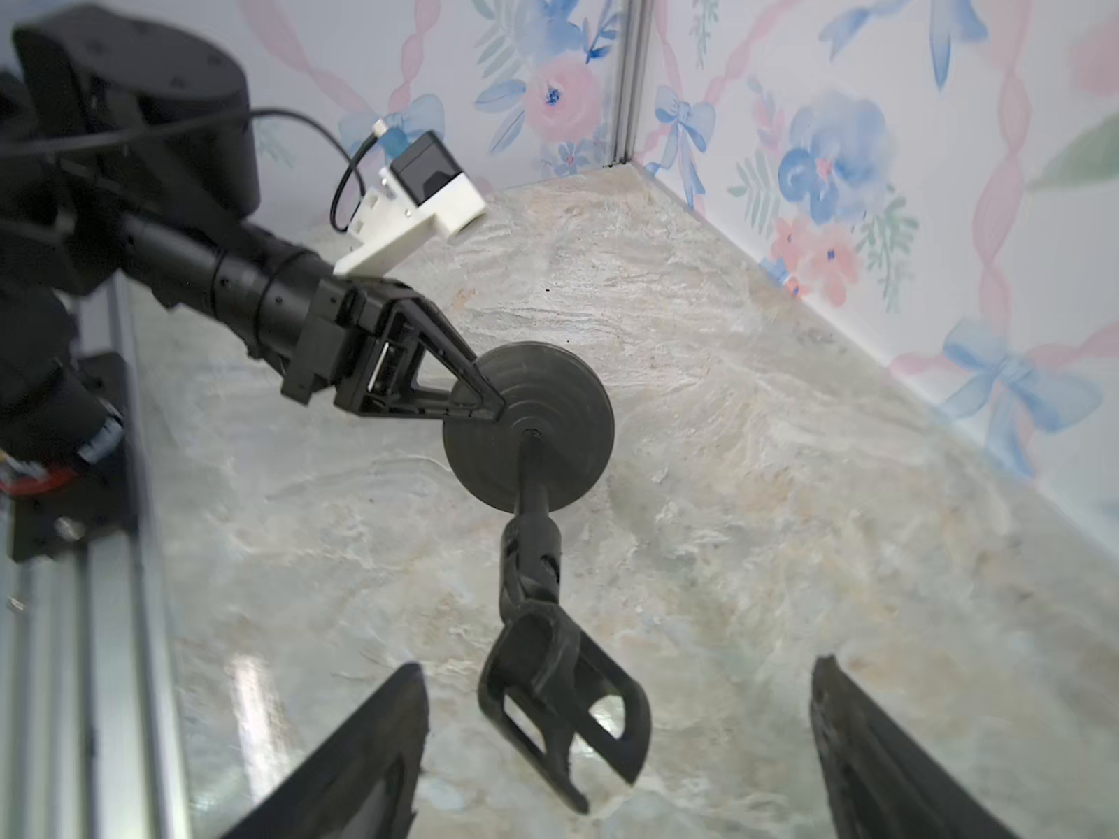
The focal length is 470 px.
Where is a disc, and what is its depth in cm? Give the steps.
Location: (550, 386)
Edges: (490, 506), (573, 354)
Size in the image = sqrt((573 - 490)**2 + (506 - 354)**2) = 173 px
Real size ~ 10.8 cm
Distance from the camera = focal length * real size / size in the image = 470 * 10.8 / 173 = 29.3 cm
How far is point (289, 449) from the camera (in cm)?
41.9
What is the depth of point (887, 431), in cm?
54.2
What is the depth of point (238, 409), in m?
0.435
